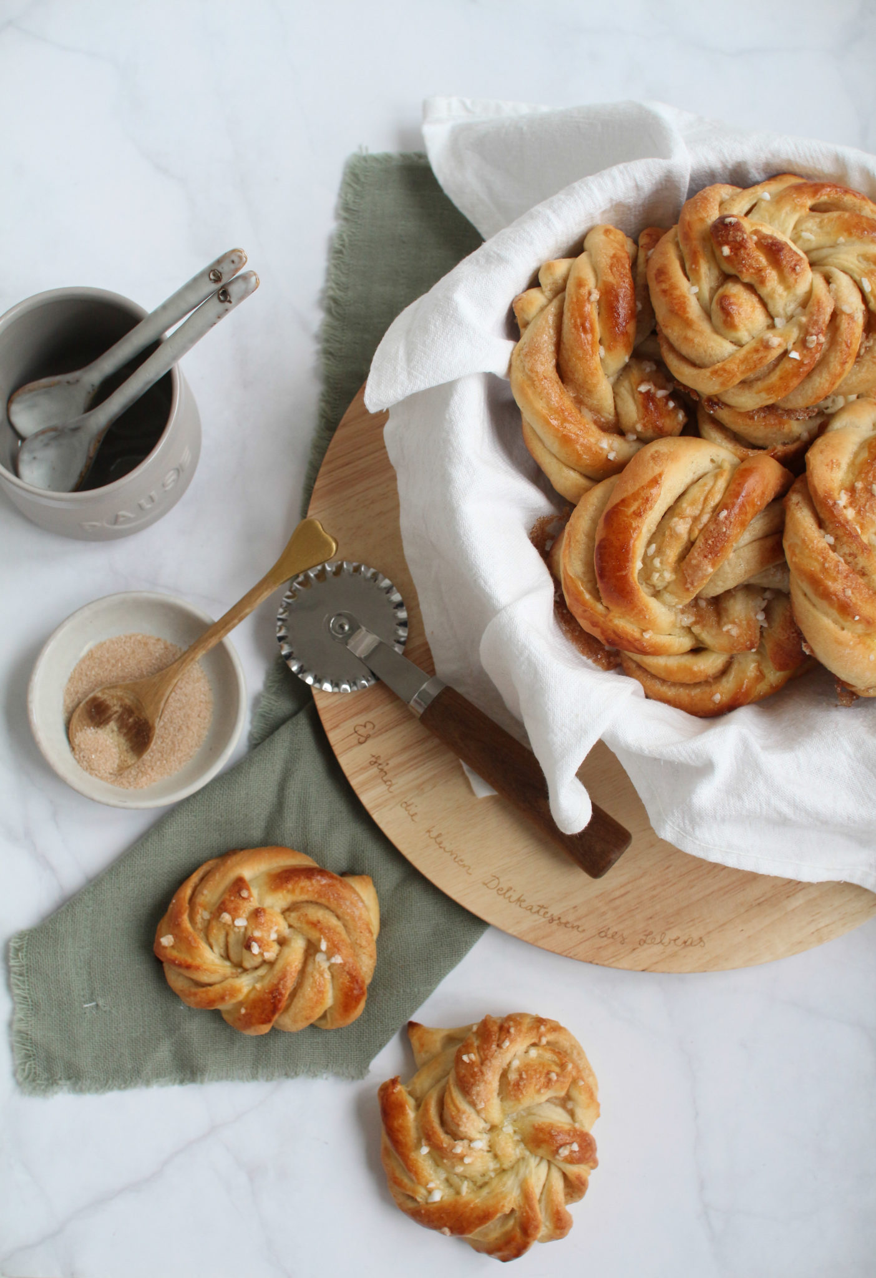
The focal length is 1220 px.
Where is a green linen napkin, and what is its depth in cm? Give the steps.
Pixel: (271, 787)
Endpoints: (169, 1081), (424, 161)
Apparent size = sqrt((424 - 169)^2 + (1081 - 161)^2) = 955 px
True size ≈ 41.7 cm
Depth = focal length * true size / apparent size = 1220 * 41.7 / 955 = 53.3 cm
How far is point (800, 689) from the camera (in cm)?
48.6
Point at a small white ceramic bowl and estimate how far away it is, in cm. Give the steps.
Pixel: (121, 624)
Endpoints: (40, 654), (239, 734)
Apparent size = sqrt((239 - 40)^2 + (734 - 654)^2) = 214 px
True size ≈ 9.3 cm
Depth = focal length * true size / apparent size = 1220 * 9.3 / 214 = 53.0 cm
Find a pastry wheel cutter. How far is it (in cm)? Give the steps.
Pixel: (369, 649)
Endpoints: (290, 583), (614, 862)
Apparent size = sqrt((614 - 290)^2 + (862 - 583)^2) = 428 px
True size ≈ 18.2 cm
Depth = focal length * true size / apparent size = 1220 * 18.2 / 428 = 51.9 cm
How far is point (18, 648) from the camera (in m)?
0.54
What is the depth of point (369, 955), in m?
0.52
